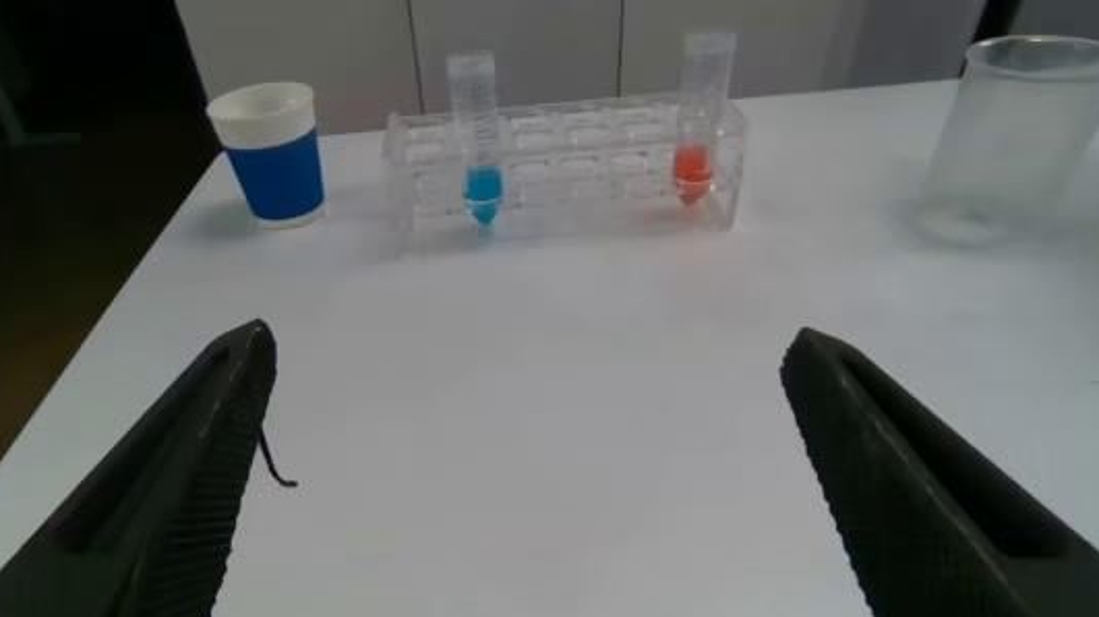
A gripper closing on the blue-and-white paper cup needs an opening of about 63 millimeters.
